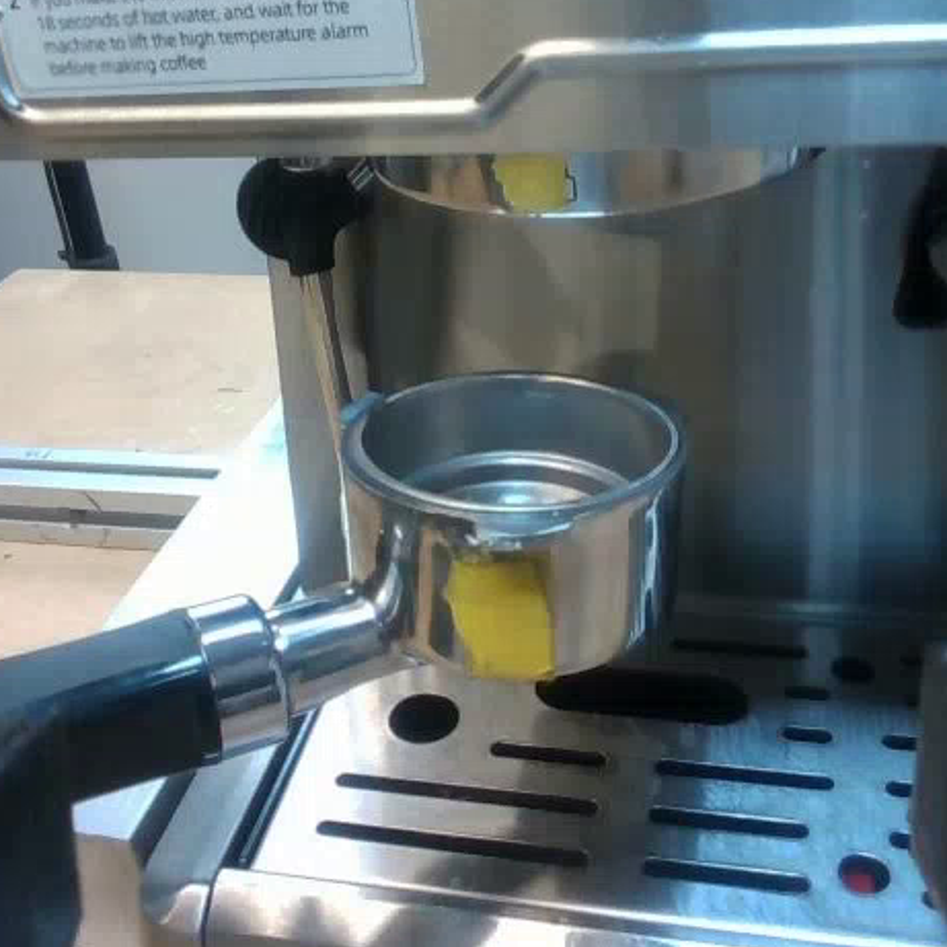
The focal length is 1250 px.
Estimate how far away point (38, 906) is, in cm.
9.7
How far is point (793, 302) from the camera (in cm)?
31.4
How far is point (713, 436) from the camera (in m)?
0.34
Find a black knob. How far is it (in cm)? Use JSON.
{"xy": [296, 208], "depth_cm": 31.8}
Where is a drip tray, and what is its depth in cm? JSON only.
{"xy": [613, 814], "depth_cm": 30.0}
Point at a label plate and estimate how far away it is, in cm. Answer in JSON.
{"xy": [202, 33], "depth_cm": 19.6}
